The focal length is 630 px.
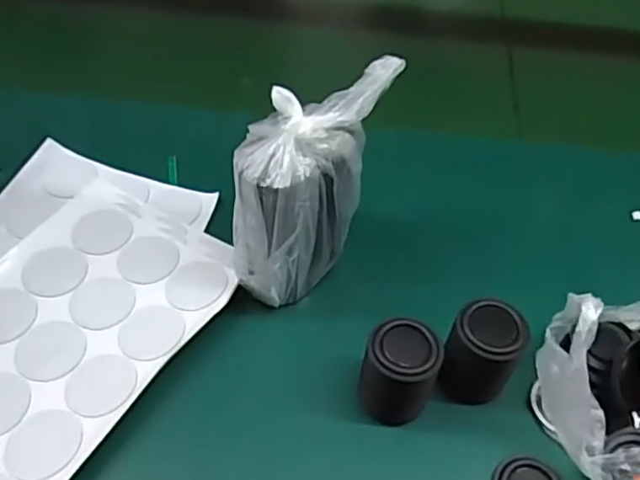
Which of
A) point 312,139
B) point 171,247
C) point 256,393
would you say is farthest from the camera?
point 171,247

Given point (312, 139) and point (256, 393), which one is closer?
point (312, 139)

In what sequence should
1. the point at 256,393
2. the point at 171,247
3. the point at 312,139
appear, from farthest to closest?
the point at 171,247
the point at 256,393
the point at 312,139

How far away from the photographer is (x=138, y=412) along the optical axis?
0.342 metres

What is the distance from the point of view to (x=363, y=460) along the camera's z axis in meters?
0.361

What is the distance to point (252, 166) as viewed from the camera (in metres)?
0.331

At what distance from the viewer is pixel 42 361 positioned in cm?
36.4

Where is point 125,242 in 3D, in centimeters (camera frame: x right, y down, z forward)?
(-13.2, 0.2, 42.4)

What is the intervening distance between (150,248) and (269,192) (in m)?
0.133

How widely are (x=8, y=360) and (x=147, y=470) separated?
110 millimetres

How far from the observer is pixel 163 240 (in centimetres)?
42.7

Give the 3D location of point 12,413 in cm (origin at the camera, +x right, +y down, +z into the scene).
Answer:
(-16.8, 9.5, 34.3)

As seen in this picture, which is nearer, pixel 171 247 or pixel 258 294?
pixel 258 294

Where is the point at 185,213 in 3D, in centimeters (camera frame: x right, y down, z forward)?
(-9.5, -1.9, 44.6)

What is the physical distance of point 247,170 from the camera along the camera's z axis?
13.04 inches

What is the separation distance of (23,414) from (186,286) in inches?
4.54

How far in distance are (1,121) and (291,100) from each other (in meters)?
0.297

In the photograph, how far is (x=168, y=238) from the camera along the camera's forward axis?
42.9 centimetres

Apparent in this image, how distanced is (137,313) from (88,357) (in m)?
0.038

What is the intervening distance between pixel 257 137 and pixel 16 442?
20.7 cm

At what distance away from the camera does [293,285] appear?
0.384 metres

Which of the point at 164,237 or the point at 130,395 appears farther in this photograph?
the point at 164,237

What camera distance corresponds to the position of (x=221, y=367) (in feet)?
1.203
